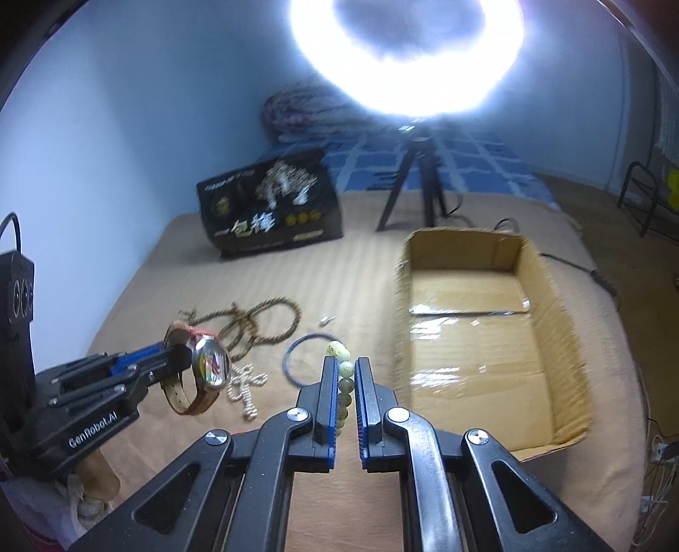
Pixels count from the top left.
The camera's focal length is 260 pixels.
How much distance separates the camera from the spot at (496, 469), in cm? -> Somewhere near 5.2 centimetres.
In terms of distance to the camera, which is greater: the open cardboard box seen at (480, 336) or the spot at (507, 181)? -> Looks like the spot at (507, 181).
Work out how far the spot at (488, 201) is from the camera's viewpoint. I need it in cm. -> It's roughly 45.5 centimetres from the lens.
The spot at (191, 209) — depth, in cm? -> That's 69.3 centimetres.
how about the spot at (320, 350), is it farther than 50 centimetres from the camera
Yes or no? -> No.
